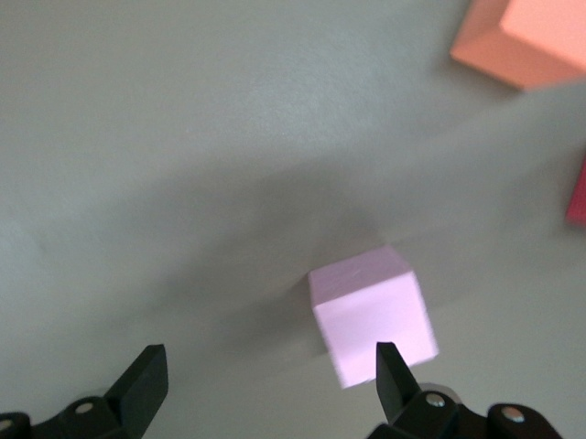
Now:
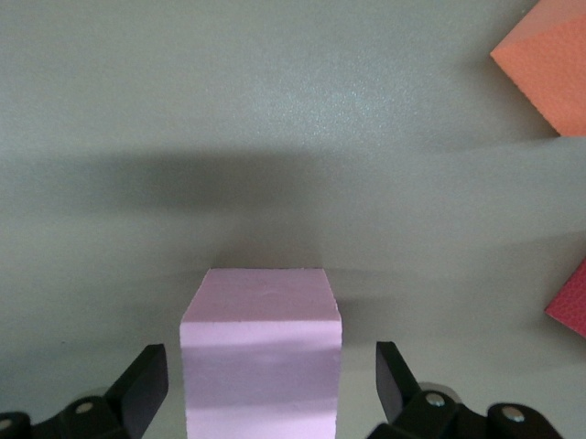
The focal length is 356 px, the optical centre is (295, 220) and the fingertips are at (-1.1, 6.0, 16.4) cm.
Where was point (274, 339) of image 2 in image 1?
[373, 298]
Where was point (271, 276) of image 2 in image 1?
[354, 261]
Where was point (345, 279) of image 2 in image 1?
[406, 245]
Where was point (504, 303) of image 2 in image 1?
[531, 221]
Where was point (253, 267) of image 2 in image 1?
[339, 259]
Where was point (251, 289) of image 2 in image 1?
[345, 273]
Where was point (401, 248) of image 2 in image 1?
[437, 209]
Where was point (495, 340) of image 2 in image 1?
[534, 251]
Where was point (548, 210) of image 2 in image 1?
[537, 143]
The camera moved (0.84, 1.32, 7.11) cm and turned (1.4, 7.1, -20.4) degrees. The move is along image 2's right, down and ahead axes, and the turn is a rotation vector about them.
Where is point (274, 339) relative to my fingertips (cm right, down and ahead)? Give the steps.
In image 1: (373, 298)
Lens distortion: small
Corrected for the turn = (373, 298) rotated by (-1.4, -7.1, 20.4) degrees = (296, 320)
Parallax in x = 296 − 274 = 22 px
Pixels from centre = 296 − 295 = 1 px
Depth = (focal length × move right − pixels from centre × move ahead) ÷ parallax = (356 × 0.84 − 1 × 7.11) ÷ 22 = (299.04 − 7.11) ÷ 22 = 291.93 ÷ 22 = 13.3 cm
Right of the camera = (x − centre x) × depth ÷ focal length = (274 − 295) × 13.3 ÷ 356 = -0.8 cm
Down from the camera = (y − centre y) × depth ÷ focal length = (339 − 220) × 13.3 ÷ 356 = 4.4 cm
From the fingertips = (right, down, depth) − fingertips = (-0.8, 4.4, 13.3) − (-1.1, 6.0, 16.4) = (0.3, -1.6, -3.1) cm
Would closing now pinch that exact spot? no
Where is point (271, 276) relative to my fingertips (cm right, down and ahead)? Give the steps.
In image 1: (354, 261)
Lens distortion: small
Corrected for the turn = (354, 261) rotated by (-1.4, -7.1, 20.4) degrees = (291, 279)
Parallax in x = 291 − 271 = 20 px
Pixels from centre = 291 − 295 = -4 px
Depth = (focal length × move right − pixels from centre × move ahead) ÷ parallax = (356 × 0.84 − (-4) × 7.11) ÷ 20 = (299.04 − (-28.44)) ÷ 20 = 327.48 ÷ 20 = 16.4 cm
Right of the camera = (x − centre x) × depth ÷ focal length = (271 − 295) × 16.4 ÷ 356 = -1.1 cm
Down from the camera = (y − centre y) × depth ÷ focal length = (276 − 220) × 16.4 ÷ 356 = 2.6 cm
From the fingertips = (right, down, depth) − fingertips = (-1.1, 2.6, 16.4) − (-1.1, 6.0, 16.4) = (0.0, -3.4, 0.0) cm
Would closing now pinch that exact spot? no
